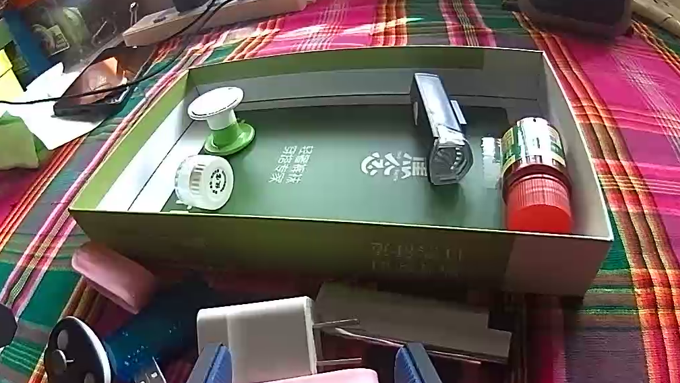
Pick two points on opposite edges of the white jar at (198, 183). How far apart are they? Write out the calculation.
Actual size ≈ 3.2 cm
Edges: (173, 183), (233, 183)
Apparent size = 233 - 173 = 60 px
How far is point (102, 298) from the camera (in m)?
0.196
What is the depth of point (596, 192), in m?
0.130
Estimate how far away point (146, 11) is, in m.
0.630
